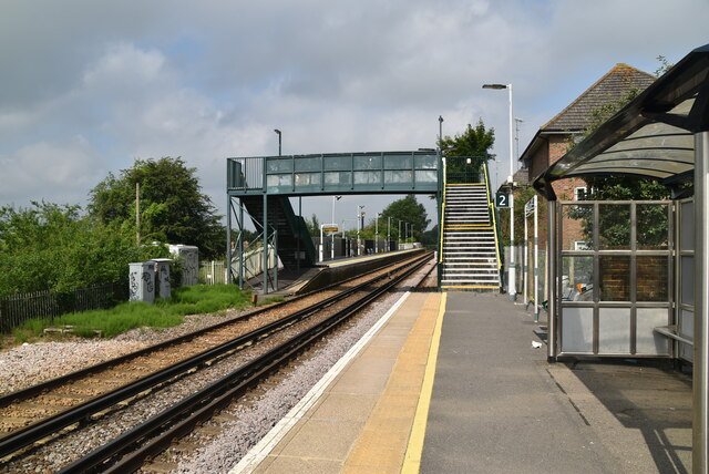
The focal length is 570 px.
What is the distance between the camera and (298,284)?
25031 mm

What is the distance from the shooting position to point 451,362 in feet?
29.3

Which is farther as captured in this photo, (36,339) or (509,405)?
(36,339)

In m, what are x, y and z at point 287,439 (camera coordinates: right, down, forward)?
(-0.66, 1.99, 5.58)

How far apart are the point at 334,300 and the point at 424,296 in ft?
11.0

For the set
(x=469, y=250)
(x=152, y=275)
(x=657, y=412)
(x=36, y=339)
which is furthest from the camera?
(x=469, y=250)

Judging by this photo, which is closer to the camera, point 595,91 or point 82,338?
point 82,338

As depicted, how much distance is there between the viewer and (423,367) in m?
8.70

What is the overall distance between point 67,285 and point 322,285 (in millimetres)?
14990

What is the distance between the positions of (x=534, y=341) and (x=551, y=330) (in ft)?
6.53

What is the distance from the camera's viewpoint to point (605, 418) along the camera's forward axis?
5.99 metres

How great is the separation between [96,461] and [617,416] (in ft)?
17.2

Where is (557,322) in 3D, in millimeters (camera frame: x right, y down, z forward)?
(3017, 1274, 8422)

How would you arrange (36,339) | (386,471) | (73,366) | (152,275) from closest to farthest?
(386,471) → (73,366) → (36,339) → (152,275)

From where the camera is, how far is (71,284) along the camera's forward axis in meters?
14.7

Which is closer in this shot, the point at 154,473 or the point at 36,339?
the point at 154,473

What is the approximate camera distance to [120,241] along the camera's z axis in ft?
59.3

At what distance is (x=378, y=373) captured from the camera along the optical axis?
28.0 feet

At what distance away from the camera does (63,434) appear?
627 cm

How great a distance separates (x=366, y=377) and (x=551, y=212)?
3618 mm

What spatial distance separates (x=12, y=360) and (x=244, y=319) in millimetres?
6255

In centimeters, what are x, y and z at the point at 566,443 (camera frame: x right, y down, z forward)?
(197, 192, 527)

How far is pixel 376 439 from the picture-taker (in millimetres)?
5547
